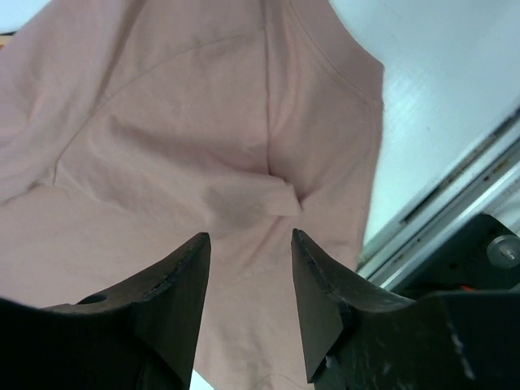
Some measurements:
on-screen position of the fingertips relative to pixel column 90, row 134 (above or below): Below
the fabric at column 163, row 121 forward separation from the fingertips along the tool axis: 12.7 centimetres
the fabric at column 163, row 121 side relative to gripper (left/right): Left
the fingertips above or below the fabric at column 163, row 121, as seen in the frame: Below
